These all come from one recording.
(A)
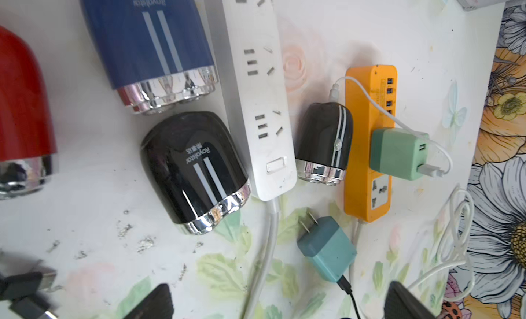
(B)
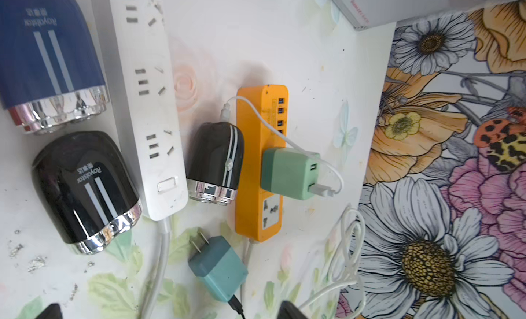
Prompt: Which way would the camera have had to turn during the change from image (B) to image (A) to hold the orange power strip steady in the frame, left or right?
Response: right

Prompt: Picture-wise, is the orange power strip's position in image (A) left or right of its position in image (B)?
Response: right

